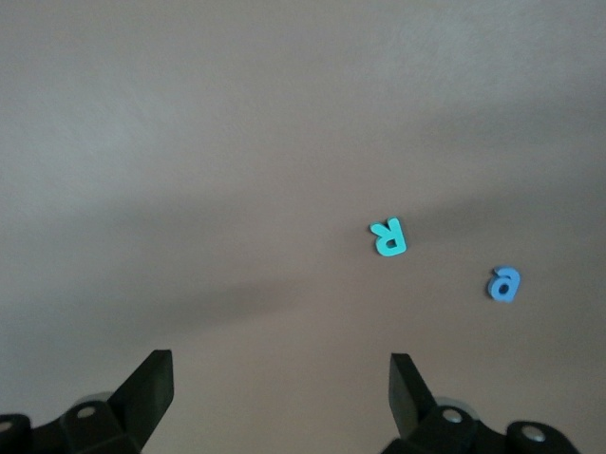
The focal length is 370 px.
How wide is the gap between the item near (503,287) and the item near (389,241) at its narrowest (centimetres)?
9
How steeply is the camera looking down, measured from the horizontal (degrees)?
75
